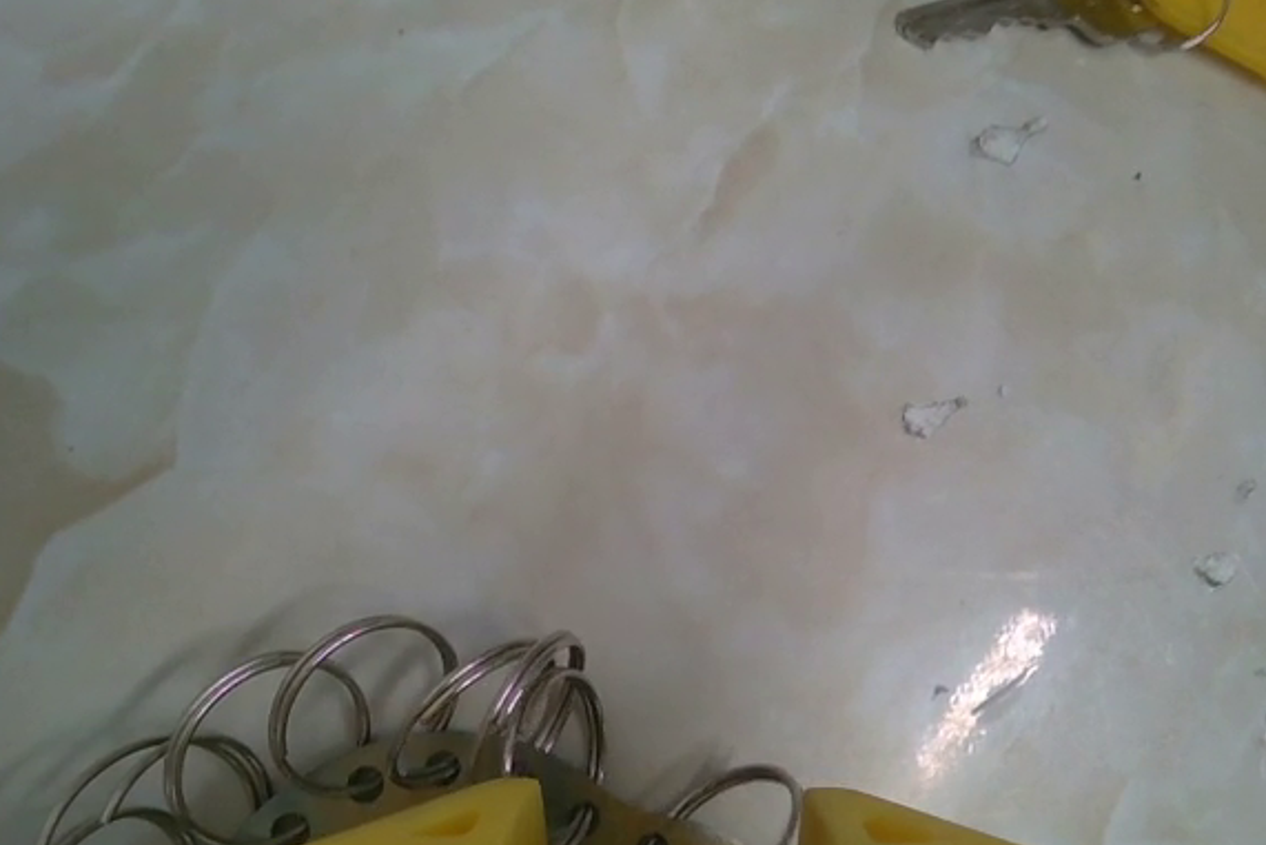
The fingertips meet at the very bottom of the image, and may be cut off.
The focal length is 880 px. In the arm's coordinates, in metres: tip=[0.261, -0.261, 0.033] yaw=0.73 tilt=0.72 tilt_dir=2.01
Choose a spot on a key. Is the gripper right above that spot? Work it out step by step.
Key: pixel (1125, 9)
Where the gripper would land: (638, 808)
Error right in the image ≈ 0.085 m
Error up in the image ≈ 0.134 m
Image right, in the arm's axes = (cos(yaw), sin(yaw)) = (cos(0.73), sin(0.73)) = (0.745, 0.667)
Image up, in the arm's axes = (-sin(yaw), cos(yaw)) = (-0.667, 0.745)
Move = error right * image right + error up * image up = 0.085 * (0.745, 0.667) + 0.134 * (-0.667, 0.745) = (-0.026, 0.157) m
New position = tip + move = (0.261, -0.261) + (-0.026, 0.157) = (0.235, -0.104) m
Distance to move = sqrt((-0.026)^2 + 0.157^2) = 0.159 m
Lined up (within 0.02 m)? 0.159 >= 0.02, so no
